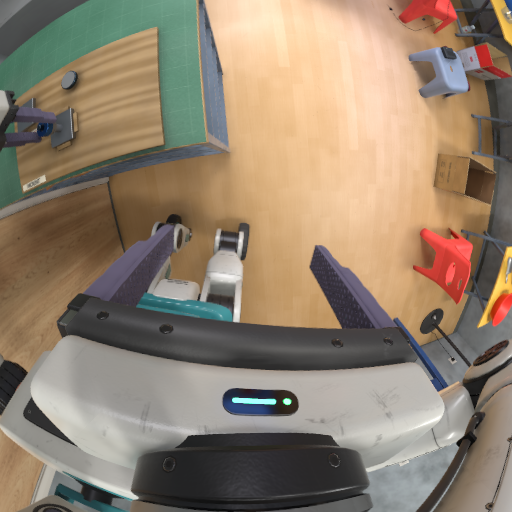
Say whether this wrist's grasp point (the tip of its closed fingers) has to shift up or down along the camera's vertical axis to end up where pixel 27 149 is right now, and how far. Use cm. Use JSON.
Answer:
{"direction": "up", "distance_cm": 26.5}

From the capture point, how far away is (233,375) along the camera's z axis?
0.184 feet

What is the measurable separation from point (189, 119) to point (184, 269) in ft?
3.842

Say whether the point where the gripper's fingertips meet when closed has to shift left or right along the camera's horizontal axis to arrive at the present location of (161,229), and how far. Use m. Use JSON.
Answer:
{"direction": "left", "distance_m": 0.068}

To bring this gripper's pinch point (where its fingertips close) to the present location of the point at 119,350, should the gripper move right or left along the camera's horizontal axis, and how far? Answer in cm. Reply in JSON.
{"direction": "left", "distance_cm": 2.9}

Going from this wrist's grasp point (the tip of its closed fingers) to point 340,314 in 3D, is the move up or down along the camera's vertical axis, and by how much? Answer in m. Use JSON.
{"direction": "down", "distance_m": 0.047}

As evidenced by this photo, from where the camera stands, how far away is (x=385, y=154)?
119.5 centimetres

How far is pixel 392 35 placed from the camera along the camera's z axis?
832mm

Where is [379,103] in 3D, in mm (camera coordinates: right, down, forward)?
(757, -935, 1060)

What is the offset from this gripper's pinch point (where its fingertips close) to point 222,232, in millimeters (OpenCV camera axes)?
(-121, -84, 688)

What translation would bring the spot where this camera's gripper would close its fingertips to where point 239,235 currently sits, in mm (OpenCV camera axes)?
(-54, -72, 689)

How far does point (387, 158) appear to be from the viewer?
1205 millimetres

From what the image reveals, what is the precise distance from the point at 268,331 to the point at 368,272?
166.3 centimetres

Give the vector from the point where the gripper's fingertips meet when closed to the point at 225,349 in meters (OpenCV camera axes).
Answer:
(0.001, 0.036, -0.142)

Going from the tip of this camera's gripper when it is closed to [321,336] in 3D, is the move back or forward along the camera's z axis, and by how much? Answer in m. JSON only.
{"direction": "back", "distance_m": 0.131}

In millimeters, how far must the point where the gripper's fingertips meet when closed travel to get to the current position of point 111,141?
399

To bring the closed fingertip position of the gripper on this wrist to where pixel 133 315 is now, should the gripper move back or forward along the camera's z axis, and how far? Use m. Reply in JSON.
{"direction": "back", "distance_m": 0.138}

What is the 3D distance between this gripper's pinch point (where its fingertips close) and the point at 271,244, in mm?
1205

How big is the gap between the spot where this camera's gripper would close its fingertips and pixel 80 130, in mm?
478

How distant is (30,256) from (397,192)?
1.987 metres
